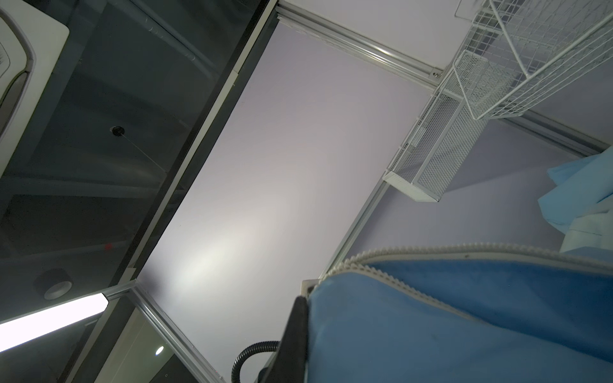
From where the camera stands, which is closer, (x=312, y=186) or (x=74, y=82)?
(x=312, y=186)

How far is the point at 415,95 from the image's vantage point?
22.96 inches

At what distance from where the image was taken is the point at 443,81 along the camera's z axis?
1.683 feet

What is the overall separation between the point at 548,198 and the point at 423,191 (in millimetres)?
244

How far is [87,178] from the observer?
1.85 m

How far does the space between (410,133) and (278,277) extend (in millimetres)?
524

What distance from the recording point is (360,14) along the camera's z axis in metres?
0.54

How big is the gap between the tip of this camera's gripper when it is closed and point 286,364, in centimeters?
3.5

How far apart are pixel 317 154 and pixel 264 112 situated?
22.6 cm

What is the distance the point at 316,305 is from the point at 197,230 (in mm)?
754

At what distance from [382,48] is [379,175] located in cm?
32.3

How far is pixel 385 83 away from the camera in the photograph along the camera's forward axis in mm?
607

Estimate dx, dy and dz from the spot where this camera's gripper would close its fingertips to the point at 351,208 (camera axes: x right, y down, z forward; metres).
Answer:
(0.118, 0.012, 0.506)

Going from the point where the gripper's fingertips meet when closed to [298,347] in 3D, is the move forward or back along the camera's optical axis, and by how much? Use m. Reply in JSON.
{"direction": "back", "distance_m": 0.030}

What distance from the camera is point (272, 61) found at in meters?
0.71

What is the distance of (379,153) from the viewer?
0.59m

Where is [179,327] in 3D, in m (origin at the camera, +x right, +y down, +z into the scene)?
(-0.432, 0.445, 0.714)

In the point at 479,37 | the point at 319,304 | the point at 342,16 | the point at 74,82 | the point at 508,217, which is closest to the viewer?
the point at 319,304

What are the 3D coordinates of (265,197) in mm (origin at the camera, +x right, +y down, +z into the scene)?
(-137, 38, 673)

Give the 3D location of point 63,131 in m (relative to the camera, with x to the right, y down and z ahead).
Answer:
(-1.853, -0.373, 1.615)

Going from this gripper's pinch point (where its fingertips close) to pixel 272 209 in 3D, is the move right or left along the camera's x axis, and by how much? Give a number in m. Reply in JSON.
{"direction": "left", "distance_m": 0.112}

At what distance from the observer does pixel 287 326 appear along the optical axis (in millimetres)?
74

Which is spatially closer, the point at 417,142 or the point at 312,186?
the point at 417,142

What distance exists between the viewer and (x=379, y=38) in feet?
1.89

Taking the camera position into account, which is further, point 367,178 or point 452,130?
point 367,178

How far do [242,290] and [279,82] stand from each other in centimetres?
63.0

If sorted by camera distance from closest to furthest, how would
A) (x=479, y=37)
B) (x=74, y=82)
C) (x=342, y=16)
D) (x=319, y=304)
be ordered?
1. (x=319, y=304)
2. (x=479, y=37)
3. (x=342, y=16)
4. (x=74, y=82)
